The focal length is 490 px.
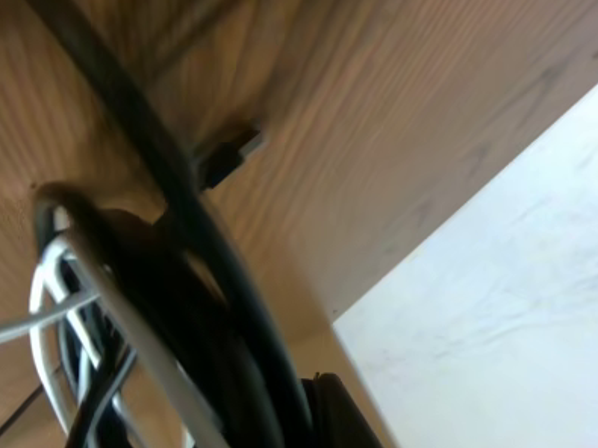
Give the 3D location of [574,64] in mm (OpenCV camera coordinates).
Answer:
(183, -106, 328)

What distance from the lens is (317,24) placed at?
0.163 m

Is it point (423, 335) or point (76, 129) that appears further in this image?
point (423, 335)

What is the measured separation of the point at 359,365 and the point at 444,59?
3.110 ft

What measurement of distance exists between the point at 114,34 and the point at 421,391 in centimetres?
87.9

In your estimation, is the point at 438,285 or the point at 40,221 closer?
the point at 40,221

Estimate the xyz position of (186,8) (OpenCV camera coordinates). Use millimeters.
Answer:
(-30, -58, 130)

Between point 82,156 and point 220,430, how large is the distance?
4.97 inches

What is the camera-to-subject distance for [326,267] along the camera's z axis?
53.7 centimetres

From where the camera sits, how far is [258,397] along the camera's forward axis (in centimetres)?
7.3

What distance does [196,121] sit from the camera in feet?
0.589

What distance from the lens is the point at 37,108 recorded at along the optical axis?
13.6 centimetres

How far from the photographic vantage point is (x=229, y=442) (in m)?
0.067

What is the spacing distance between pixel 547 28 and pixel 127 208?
22.6cm

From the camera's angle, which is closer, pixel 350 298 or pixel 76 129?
pixel 76 129

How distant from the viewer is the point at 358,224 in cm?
43.5

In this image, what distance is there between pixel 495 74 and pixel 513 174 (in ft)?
0.899

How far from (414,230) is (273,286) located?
0.666 feet

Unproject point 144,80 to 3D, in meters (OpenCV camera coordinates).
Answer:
(-0.047, -0.043, 0.147)

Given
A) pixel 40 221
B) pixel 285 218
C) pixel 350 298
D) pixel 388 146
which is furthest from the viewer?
pixel 350 298

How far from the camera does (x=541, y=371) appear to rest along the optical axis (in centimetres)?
60.0

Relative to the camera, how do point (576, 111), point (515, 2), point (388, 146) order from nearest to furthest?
1. point (515, 2)
2. point (388, 146)
3. point (576, 111)

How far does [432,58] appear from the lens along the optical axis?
0.223m
